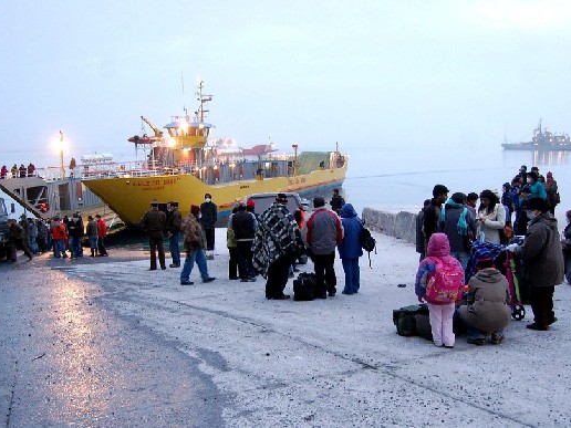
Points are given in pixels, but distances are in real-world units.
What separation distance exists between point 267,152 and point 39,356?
49.2m

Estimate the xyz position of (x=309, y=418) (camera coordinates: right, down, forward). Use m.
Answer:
(0.17, 1.43, 4.44)

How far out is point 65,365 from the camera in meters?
5.88

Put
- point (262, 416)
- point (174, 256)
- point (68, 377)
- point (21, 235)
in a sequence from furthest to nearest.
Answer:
point (21, 235)
point (174, 256)
point (68, 377)
point (262, 416)

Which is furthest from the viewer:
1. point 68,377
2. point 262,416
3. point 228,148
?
point 228,148

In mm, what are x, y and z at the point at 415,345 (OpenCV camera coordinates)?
(1269, 1286, 6239)

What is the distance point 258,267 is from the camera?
8971 millimetres

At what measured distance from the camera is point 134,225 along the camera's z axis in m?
33.4

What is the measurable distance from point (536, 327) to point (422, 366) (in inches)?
72.2

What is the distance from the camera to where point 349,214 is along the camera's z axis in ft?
29.6

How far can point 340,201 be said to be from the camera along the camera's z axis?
1598 cm

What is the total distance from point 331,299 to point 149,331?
9.12 feet

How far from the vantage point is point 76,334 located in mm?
7128

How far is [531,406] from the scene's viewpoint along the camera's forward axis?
460cm

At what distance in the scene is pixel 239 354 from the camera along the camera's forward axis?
6.04 m

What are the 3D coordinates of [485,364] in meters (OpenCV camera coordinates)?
(1.74, 1.31, 5.59)

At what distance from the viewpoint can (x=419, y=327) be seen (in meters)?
6.45

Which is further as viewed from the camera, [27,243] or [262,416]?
[27,243]

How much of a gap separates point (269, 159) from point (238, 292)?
122 feet

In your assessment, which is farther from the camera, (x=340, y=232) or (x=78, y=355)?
(x=340, y=232)

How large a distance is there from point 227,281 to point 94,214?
28.5m

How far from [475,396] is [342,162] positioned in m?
52.1
